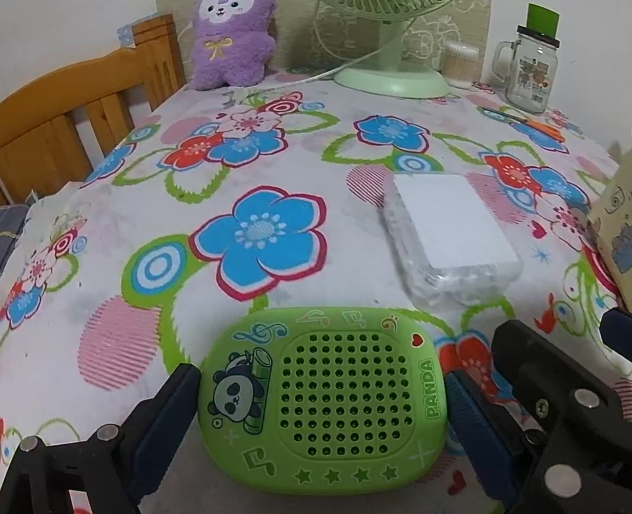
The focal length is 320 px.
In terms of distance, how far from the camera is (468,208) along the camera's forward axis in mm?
157

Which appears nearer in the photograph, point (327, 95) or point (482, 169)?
point (482, 169)

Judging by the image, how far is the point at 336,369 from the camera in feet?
0.354

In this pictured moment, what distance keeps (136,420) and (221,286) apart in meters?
0.097

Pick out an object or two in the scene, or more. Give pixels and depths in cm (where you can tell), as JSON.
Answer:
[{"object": "white lid", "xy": [453, 235], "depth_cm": 14.3}, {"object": "green panda speaker", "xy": [323, 397], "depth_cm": 10.2}, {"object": "wooden chair", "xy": [61, 127]}]

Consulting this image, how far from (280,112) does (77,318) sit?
28.6 cm

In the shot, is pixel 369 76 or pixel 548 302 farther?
pixel 369 76

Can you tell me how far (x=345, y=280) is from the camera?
163 millimetres

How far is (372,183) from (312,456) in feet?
0.604

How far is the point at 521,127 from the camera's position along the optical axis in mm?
327

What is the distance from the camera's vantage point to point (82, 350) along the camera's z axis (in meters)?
0.135

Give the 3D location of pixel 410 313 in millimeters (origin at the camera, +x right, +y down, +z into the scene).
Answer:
(46, 27, 148)

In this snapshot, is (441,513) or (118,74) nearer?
(441,513)

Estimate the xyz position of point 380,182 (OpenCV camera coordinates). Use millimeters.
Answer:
(46, -55, 223)

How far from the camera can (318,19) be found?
0.429 meters

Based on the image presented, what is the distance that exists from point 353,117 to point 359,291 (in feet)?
0.746

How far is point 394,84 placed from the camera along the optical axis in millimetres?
361

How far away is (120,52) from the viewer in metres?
0.402
